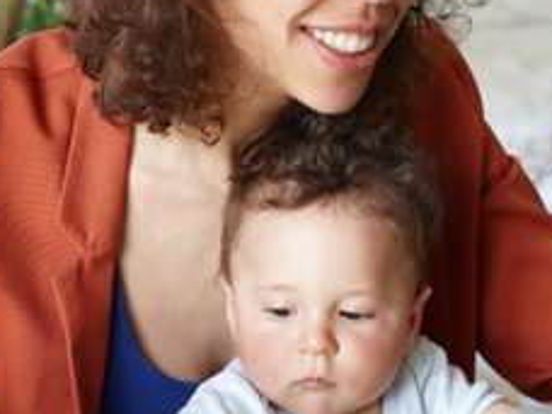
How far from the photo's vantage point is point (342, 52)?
146 cm

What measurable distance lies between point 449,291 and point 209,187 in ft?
0.71

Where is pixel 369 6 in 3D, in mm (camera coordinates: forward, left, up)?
(1446, -65, 139)

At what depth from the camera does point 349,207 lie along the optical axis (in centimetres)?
149

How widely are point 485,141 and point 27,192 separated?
0.40 m

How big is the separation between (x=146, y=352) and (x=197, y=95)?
0.20 m

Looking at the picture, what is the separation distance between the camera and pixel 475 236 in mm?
1676

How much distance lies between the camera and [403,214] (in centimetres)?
151

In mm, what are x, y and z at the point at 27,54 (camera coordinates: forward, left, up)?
(1603, 190, 117)

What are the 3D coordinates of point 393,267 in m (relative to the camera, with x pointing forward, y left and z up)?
(1.49, -0.08, -0.04)

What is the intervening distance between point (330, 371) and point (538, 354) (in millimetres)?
283

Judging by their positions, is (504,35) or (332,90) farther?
(504,35)

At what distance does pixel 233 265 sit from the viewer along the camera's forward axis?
151 centimetres

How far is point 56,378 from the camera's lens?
1.50m

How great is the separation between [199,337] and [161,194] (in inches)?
4.4

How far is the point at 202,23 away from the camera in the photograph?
1.54m

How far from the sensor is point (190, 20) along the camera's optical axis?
1524 millimetres

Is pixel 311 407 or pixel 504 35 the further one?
pixel 504 35

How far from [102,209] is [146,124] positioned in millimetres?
71

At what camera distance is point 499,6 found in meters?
4.08
